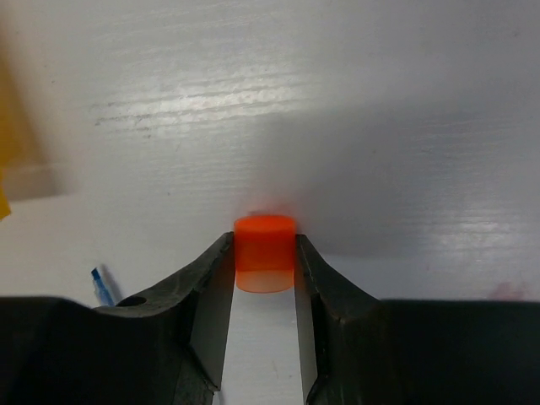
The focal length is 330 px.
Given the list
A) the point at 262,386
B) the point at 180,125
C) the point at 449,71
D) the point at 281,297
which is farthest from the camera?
the point at 262,386

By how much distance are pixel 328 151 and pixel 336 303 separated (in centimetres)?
7.2

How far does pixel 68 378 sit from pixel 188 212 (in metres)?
0.12

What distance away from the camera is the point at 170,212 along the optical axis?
0.15 meters

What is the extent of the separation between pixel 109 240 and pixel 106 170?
1.44 inches

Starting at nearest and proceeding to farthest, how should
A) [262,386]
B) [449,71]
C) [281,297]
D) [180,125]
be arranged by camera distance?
[449,71]
[180,125]
[281,297]
[262,386]

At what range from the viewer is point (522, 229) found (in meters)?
0.13

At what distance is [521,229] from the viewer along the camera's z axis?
0.433 ft

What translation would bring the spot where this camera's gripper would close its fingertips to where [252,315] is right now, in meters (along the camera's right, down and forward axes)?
(-0.006, 0.039, 0.016)

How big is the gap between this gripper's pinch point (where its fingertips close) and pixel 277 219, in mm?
15

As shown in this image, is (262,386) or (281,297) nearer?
(281,297)

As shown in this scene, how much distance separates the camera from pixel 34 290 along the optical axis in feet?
0.59

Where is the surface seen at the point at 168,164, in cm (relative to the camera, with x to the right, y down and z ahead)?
(-4.7, -1.6, 14.4)

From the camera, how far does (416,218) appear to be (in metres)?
0.14

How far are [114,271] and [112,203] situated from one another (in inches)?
1.48

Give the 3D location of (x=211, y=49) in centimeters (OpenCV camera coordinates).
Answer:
(-2.5, -5.7, 12.5)

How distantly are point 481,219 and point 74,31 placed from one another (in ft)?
0.59

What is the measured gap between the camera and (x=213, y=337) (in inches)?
3.86

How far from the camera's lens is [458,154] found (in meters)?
0.12

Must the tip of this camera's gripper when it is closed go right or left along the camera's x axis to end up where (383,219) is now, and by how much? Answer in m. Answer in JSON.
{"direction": "right", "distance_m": 0.050}

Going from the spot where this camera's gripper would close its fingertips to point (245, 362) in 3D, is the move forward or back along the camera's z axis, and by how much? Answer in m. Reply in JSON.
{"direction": "forward", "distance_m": 0.028}

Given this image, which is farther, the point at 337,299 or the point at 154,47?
the point at 154,47

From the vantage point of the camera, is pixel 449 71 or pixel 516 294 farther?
pixel 516 294

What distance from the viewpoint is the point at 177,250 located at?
0.16 metres

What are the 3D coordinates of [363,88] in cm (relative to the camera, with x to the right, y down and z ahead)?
(3.2, -4.1, 12.2)

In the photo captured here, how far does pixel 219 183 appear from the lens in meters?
0.14

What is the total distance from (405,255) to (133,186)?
4.90 inches
